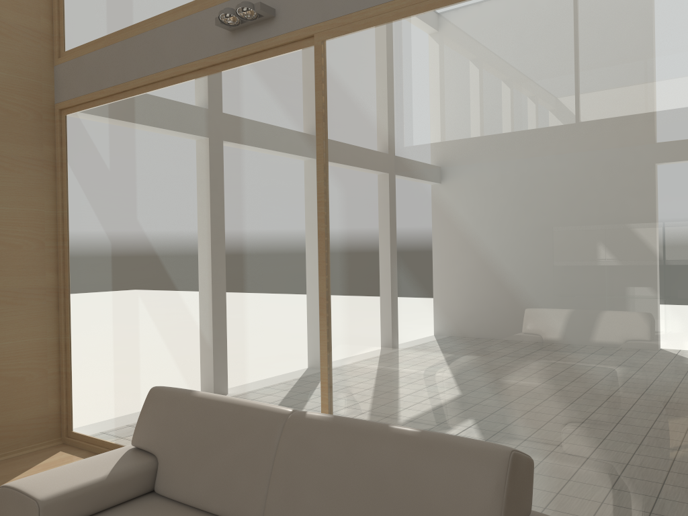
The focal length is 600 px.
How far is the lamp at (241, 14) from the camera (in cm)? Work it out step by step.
Edge pixels: (216, 25), (271, 7)
Actual size: about 33.6 cm
Size in the image = sqrt((271 - 216)^2 + (25 - 7)^2) = 58 px
Distance = focal length * actual size / size in the image = 600 * 33.6 / 58 = 347.6 cm
